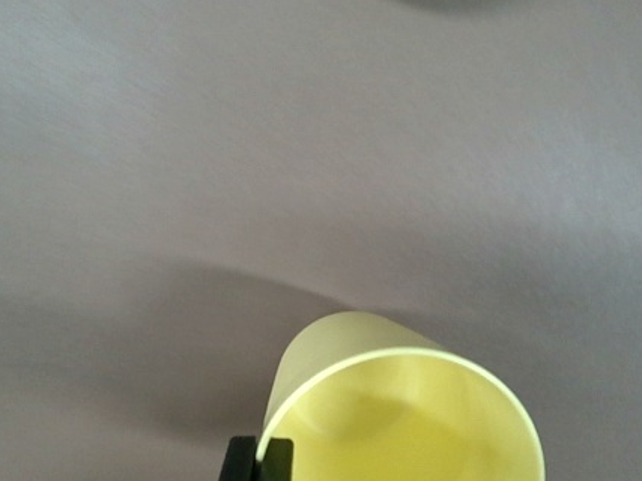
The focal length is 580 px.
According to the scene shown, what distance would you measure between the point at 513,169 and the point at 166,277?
0.480 ft

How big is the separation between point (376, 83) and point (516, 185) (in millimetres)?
70

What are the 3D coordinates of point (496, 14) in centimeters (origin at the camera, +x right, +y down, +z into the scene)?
(6.7, -8.7, 23.1)

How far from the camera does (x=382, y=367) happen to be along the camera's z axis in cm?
23.5

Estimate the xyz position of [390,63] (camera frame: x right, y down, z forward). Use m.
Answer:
(0.026, -0.068, 0.230)

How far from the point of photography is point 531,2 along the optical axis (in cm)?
23.2

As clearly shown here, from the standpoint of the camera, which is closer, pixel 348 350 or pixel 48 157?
pixel 348 350

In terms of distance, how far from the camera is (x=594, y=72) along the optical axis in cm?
23.8

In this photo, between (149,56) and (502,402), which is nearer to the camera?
(502,402)

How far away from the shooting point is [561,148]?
24.0 cm

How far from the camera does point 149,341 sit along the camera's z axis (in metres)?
0.23

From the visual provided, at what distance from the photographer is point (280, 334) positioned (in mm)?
238

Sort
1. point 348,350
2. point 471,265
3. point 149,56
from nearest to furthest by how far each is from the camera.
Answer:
point 348,350 < point 149,56 < point 471,265

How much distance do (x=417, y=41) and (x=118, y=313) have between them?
0.16m

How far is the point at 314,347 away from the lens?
0.615 ft

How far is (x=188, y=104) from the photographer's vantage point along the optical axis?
0.22 m

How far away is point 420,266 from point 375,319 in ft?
0.10

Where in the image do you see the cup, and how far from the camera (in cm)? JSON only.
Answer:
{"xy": [421, 448], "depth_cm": 21.5}
